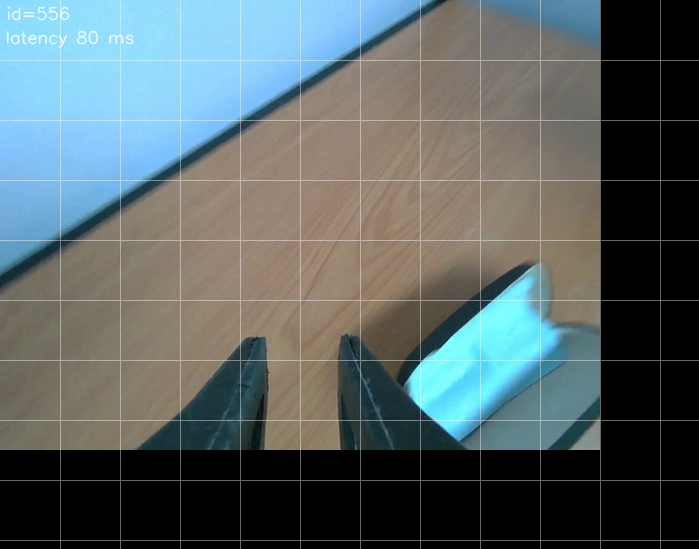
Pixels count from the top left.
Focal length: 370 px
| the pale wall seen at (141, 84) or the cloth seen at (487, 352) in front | the cloth |
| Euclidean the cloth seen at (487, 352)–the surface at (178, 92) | 36 cm |
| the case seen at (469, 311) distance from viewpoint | 25 cm |
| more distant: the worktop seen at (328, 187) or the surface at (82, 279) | the worktop seen at (328, 187) |
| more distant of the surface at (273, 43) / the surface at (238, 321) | the surface at (273, 43) |
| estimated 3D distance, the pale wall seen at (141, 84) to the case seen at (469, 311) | 33 cm |
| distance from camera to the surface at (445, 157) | 42 cm |
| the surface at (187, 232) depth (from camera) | 33 cm |
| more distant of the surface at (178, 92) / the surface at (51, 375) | the surface at (178, 92) |
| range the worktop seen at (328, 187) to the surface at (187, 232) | 15 cm |
